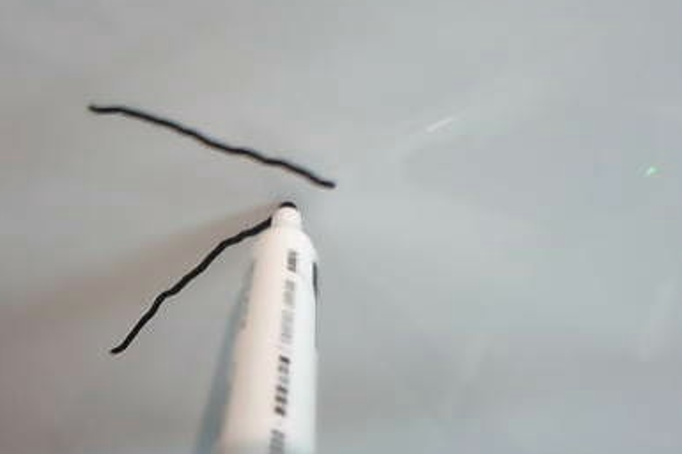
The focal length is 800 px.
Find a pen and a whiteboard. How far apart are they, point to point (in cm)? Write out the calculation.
Pen: pixel (264, 449), depth ≈ 10.8 cm
Whiteboard: pixel (560, 20), depth ≈ 15.0 cm
Gap in the image plane ≈ 8.5 cm
Depth gap = 15.0 − 10.8 = 4.2 cm
Distance = √(gap in the image plane² + depth gap²) = √(8.5² + 4.2²) = 9.5 cm
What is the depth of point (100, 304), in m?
0.241
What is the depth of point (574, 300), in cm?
17.2
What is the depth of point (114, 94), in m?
0.203
